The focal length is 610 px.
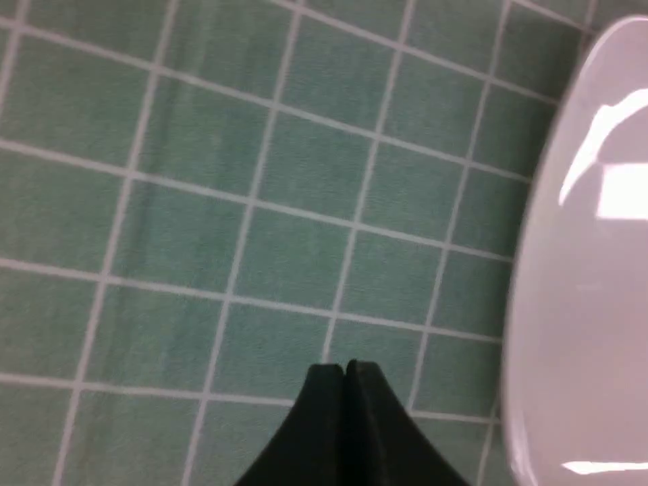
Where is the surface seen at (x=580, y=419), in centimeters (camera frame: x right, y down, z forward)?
(13.0, 9.0, 31.1)

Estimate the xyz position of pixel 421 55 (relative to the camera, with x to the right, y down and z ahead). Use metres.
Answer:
(0.043, -0.082, 0.270)

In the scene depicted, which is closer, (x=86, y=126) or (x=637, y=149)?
(x=86, y=126)

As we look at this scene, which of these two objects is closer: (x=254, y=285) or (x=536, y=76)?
(x=254, y=285)

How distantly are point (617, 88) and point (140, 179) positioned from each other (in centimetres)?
23.2

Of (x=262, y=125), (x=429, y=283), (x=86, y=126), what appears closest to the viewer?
(x=86, y=126)

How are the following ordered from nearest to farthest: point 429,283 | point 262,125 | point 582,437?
point 262,125 → point 429,283 → point 582,437

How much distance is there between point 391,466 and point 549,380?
0.247m

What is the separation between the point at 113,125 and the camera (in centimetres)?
22.1

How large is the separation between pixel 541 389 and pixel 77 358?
213 millimetres

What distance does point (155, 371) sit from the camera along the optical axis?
9.15 inches

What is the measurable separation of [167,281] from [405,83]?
13.2cm

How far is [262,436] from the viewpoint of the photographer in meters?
0.252

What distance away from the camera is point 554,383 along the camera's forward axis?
30.3 centimetres

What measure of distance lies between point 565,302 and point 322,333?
0.419 ft

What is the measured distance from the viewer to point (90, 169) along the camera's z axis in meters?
0.219

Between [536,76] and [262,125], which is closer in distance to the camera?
[262,125]

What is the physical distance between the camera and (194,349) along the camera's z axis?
0.238m

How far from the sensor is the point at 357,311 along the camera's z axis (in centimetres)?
26.5

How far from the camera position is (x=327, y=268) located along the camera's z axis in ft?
0.847

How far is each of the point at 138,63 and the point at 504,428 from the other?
223mm

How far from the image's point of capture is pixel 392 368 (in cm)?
27.4

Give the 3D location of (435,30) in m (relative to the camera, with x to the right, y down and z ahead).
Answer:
(0.049, -0.094, 0.272)
